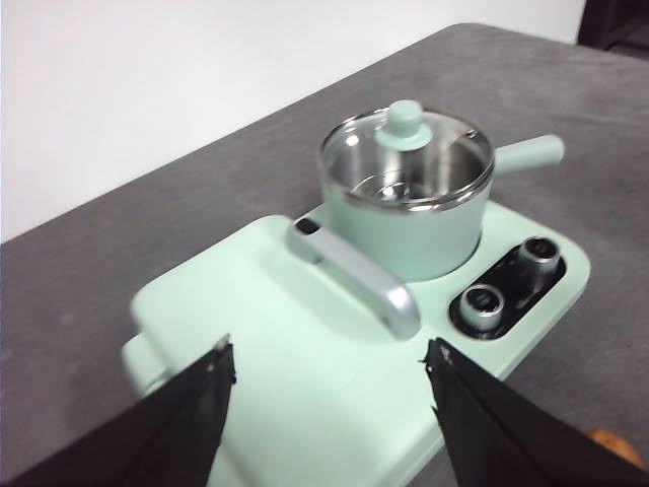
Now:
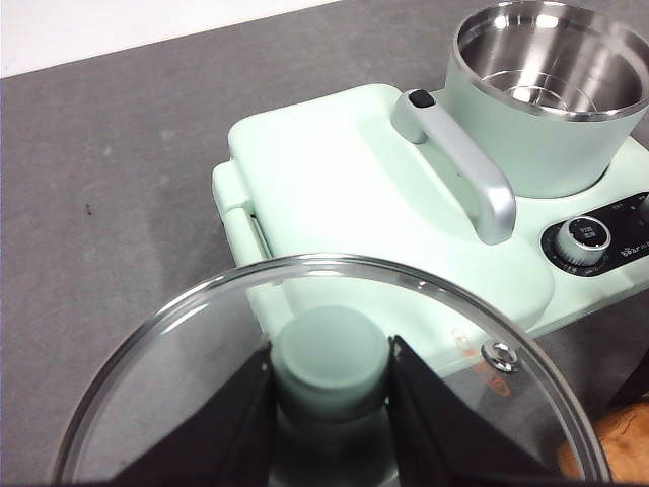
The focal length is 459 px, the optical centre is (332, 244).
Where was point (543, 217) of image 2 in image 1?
[442, 296]
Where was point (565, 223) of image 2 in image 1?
[462, 296]
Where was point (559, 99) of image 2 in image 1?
[423, 187]
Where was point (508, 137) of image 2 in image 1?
[390, 237]
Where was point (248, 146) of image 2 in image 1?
[157, 312]
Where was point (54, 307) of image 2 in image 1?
out of view
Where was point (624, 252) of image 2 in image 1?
[518, 305]
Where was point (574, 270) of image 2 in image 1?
[484, 335]
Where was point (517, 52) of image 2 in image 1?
[375, 159]
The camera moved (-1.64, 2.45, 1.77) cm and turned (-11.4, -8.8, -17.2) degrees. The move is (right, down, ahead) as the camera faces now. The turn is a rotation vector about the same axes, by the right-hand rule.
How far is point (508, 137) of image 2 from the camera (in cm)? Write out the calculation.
In image 1: (390, 237)
Lens distortion: small
Without the rotation = (390, 237) rotated by (11.4, 8.8, 17.2) degrees = (478, 173)
Parallax in y = 173 − 137 = 36 px
Pixels from centre = 173 − 244 = -71 px
Depth = (focal length × move down − pixels from centre × move ahead) ÷ parallax = (459 × 2.45 − (-71) × 1.77) ÷ 36 = (1124.55 − (-125.67)) ÷ 36 = 1250.22 ÷ 36 = 34.7 cm
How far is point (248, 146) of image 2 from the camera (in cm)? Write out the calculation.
In image 1: (157, 312)
Lens distortion: small
Without the rotation = (157, 312) rotated by (11.4, 8.8, 17.2) degrees = (235, 178)
Parallax in y = 178 − 146 = 32 px
Pixels from centre = 178 − 244 = -66 px
Depth = (focal length × move down − pixels from centre × move ahead) ÷ parallax = (459 × 2.45 − (-66) × 1.77) ÷ 32 = (1124.55 − (-116.82)) ÷ 32 = 1241.37 ÷ 32 = 38.8 cm
